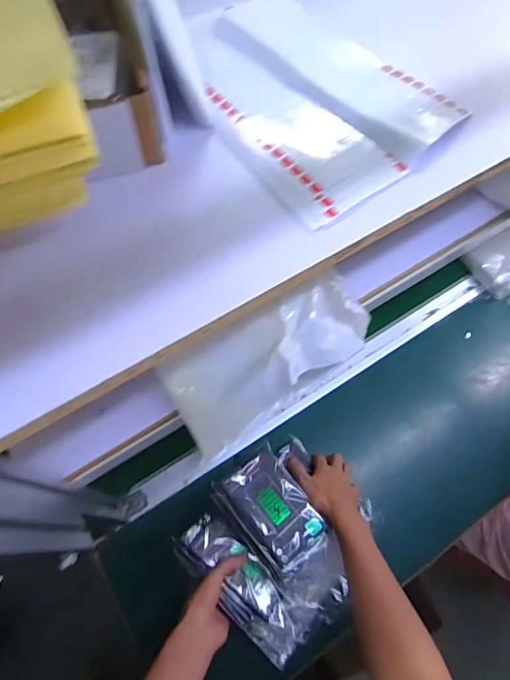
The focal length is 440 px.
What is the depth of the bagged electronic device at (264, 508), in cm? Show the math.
Endpoints: (238, 468), (307, 558)
True span ~ 15.2 cm
Apparent span = sqrt((307 - 238)**2 + (558 - 468)**2) = 113 px
Depth = focal length * true span / apparent span = 440 * 15.2 / 113 = 59.2 cm
